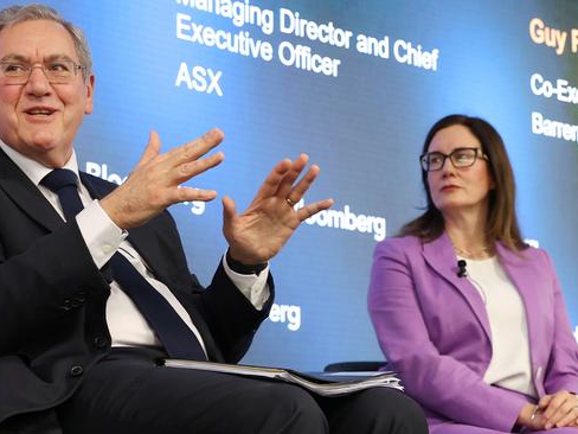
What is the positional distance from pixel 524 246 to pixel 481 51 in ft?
10.7

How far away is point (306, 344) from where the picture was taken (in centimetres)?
929

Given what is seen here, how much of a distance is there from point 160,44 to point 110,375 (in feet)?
13.4

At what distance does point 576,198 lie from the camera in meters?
11.2

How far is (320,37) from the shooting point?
972cm

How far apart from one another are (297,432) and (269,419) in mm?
63

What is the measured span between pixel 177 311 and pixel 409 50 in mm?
4964

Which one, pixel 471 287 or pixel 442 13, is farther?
pixel 442 13

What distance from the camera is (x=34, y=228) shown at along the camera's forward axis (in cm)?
518

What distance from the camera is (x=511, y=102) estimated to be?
10.9 m

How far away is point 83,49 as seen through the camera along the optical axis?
227 inches

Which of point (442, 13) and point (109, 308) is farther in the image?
point (442, 13)

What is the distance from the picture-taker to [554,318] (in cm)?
752

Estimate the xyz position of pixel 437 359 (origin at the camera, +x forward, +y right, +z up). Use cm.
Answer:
(688, 42, -40)

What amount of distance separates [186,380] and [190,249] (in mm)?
4111

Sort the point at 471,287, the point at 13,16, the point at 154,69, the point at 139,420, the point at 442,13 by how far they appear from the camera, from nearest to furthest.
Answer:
the point at 139,420 → the point at 13,16 → the point at 471,287 → the point at 154,69 → the point at 442,13

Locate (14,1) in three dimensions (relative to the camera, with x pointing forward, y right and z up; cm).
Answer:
(803, -90, 71)

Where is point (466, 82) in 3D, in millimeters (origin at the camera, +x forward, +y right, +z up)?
(10701, 775, 589)

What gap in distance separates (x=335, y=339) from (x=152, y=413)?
5006 mm

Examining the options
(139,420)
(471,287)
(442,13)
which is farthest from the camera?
(442,13)

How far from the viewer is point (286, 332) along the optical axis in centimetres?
917

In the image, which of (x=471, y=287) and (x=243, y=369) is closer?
(x=243, y=369)

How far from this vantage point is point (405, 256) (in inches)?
288
